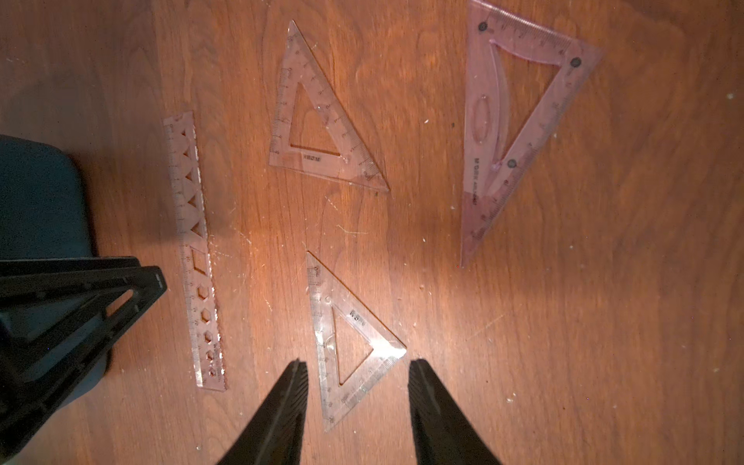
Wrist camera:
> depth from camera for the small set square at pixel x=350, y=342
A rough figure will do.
17 cm
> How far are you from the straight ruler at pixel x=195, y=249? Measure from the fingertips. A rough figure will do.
17 cm
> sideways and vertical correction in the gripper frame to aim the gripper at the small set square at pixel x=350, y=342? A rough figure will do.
1 cm left / 5 cm down
